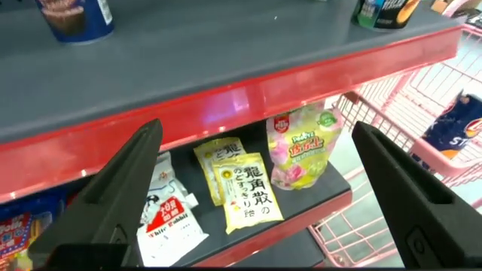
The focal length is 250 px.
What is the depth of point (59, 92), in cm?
21.7
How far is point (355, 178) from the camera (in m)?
1.255
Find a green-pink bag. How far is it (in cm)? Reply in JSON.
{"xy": [306, 150], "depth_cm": 55.7}
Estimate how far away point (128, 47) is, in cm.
27.6
